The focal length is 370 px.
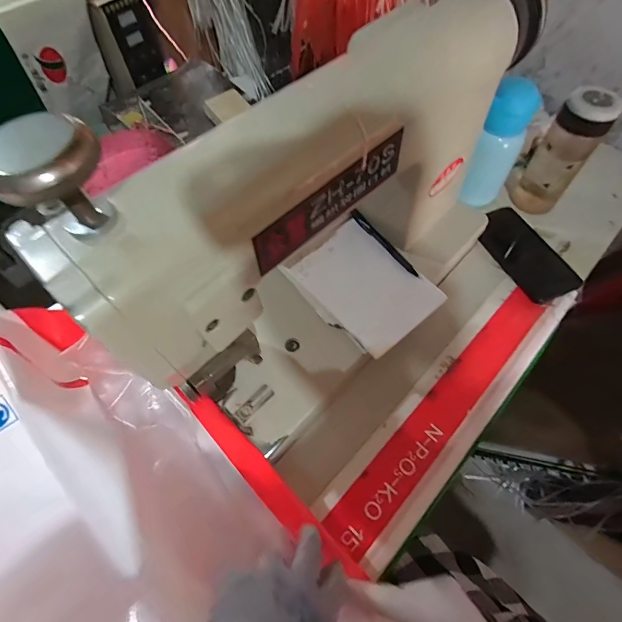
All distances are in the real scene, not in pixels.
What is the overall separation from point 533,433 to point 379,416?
649 mm

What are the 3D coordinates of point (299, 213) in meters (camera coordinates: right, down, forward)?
(-0.009, -0.072, 0.272)

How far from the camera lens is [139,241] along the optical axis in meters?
0.213

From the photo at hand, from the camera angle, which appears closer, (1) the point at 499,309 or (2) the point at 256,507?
(2) the point at 256,507

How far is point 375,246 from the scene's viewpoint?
491 mm

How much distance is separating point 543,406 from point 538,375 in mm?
170

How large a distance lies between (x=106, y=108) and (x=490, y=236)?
131.4cm

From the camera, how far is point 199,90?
4.338 feet

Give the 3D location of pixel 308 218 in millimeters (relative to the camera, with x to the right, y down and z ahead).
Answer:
(-2, -71, 286)

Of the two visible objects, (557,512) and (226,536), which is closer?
(226,536)

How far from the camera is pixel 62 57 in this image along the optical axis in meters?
1.170

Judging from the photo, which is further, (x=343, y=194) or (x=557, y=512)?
(x=557, y=512)

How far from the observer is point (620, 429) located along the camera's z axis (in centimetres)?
85.1

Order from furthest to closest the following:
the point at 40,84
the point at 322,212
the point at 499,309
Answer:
the point at 40,84
the point at 499,309
the point at 322,212

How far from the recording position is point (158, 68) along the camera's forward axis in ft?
4.306

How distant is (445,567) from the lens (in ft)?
1.519

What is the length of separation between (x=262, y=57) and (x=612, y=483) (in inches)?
56.62

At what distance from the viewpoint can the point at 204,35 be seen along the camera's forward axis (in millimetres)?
1293

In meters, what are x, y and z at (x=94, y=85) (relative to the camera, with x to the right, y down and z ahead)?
(-0.769, -0.800, 1.317)

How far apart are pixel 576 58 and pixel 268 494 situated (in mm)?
959

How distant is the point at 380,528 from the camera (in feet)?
1.266

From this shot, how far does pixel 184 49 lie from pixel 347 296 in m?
1.612

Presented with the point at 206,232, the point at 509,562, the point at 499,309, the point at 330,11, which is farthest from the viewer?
the point at 509,562
